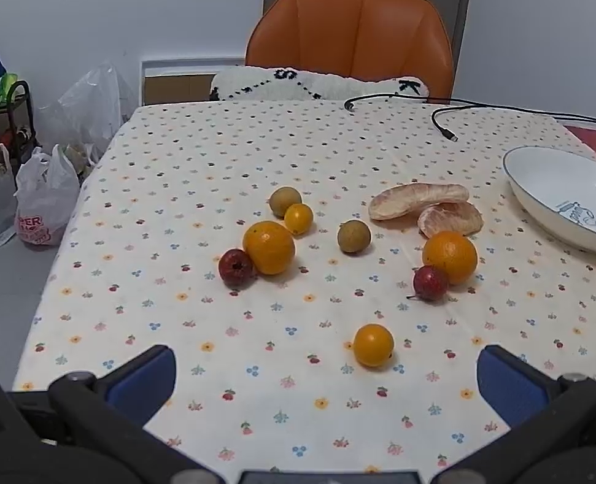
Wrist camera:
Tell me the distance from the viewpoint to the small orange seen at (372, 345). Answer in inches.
10.4in

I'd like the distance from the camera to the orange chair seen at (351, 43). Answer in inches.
40.6in

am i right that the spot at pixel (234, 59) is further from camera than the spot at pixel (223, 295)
Yep

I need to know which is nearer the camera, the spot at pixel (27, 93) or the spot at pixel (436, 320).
The spot at pixel (436, 320)

